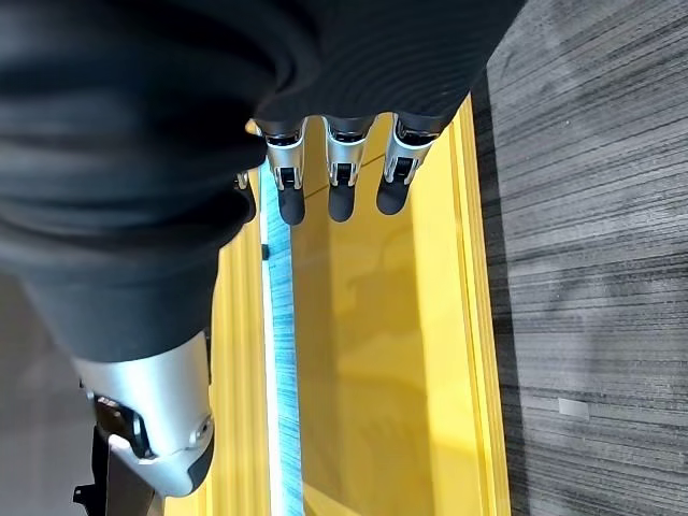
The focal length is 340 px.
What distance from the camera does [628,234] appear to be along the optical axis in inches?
14.32

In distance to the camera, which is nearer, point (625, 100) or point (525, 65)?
point (625, 100)

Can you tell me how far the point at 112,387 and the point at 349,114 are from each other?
0.082 m

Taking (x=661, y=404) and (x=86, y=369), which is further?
(x=661, y=404)

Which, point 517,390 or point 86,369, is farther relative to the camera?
point 517,390

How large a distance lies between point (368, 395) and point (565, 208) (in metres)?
0.341

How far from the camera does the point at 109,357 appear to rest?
64mm

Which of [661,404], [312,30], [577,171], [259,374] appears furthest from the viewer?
[577,171]

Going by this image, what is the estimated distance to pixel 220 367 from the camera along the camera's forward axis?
19.1 cm

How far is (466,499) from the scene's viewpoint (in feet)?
1.187

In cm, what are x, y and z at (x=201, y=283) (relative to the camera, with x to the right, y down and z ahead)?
(-2.4, 0.2, 6.5)

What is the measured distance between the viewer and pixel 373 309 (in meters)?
0.462

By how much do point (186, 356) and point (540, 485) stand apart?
0.512m

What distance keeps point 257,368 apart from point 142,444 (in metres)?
0.133

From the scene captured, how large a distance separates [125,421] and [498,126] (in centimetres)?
54.0

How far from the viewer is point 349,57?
0.066 m

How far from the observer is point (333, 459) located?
20.56 inches

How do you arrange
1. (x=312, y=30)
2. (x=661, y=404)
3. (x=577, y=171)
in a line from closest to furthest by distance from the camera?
1. (x=312, y=30)
2. (x=661, y=404)
3. (x=577, y=171)

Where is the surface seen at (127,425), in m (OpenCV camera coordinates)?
(-0.043, 0.032, 0.072)

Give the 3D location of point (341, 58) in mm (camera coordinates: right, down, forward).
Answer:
(3, -42, 66)

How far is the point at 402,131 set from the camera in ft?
0.418

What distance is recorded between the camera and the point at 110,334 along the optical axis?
0.061m

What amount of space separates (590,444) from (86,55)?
1.701 feet
